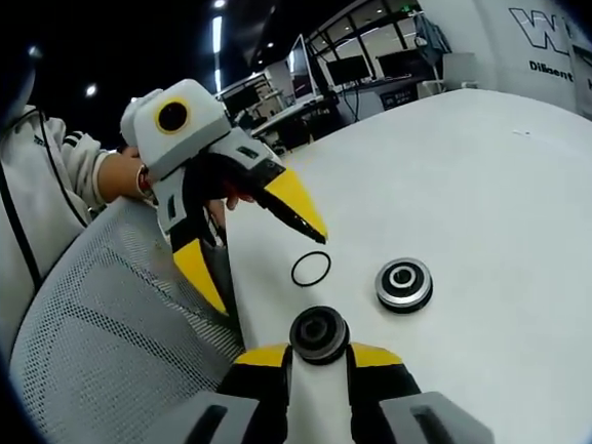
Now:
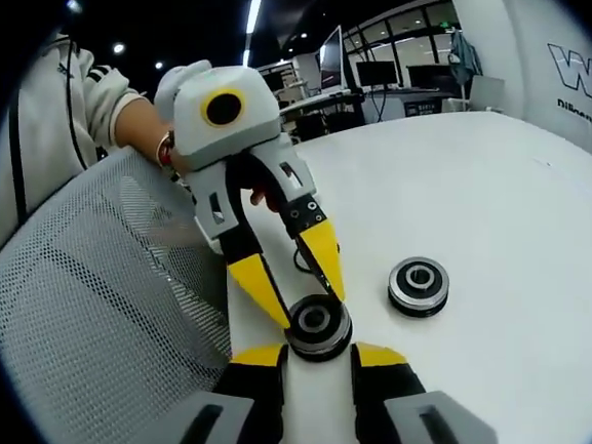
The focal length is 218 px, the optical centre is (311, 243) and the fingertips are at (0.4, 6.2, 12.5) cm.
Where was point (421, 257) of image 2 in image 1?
[402, 258]
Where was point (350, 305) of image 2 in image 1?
[345, 310]
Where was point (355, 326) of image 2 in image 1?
[350, 330]
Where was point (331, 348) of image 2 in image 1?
[331, 353]
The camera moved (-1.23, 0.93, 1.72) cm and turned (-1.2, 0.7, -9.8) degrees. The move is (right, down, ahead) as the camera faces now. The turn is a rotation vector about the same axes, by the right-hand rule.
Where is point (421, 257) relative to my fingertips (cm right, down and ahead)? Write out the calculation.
Same point in image 1: (402, 258)
Lens distortion: too large to triangulate
Depth by eye ≈ 14.1 cm
Right of the camera ≈ 7.7 cm
Down from the camera ≈ 1.0 cm
From the fingertips = (right, down, depth) − fingertips = (7.7, 1.0, 14.1) − (0.4, 6.2, 12.5) = (7.3, -5.2, 1.6) cm
Is that point where the fingertips would close? no
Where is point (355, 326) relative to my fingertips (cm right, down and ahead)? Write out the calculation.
Same point in image 1: (350, 330)
Lens distortion: small
Without the rotation = (350, 330) rotated by (1.2, -0.7, 9.8) degrees = (332, 330)
Disparity in x = 332 − 355 = -23 px
Pixels from centre = 332 − 311 = 21 px
Depth = (focal length × move right − pixels from centre × move ahead) / disparity = (218 × (-1.23) − 21 × 1.72) / (-23) = (-268.14 − 36.12) / (-23) = -304.26 / (-23) = 13.2 cm
Right of the camera ≈ 2.8 cm
Down from the camera ≈ 5.4 cm
From the fingertips = (right, down, depth) − fingertips = (2.8, 5.4, 13.2) − (0.4, 6.2, 12.5) = (2.4, -0.8, 0.7) cm
Is that point where the fingertips would close? maybe
